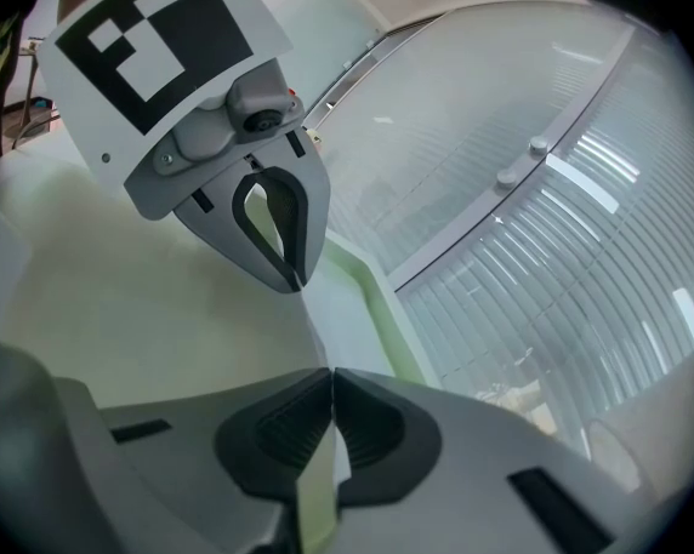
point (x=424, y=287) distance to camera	0.28 metres
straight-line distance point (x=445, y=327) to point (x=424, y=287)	0.07 metres
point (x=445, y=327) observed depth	0.24 metres
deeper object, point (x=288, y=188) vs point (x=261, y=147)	point (x=288, y=188)
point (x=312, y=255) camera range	0.13 metres
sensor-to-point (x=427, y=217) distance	0.32 metres
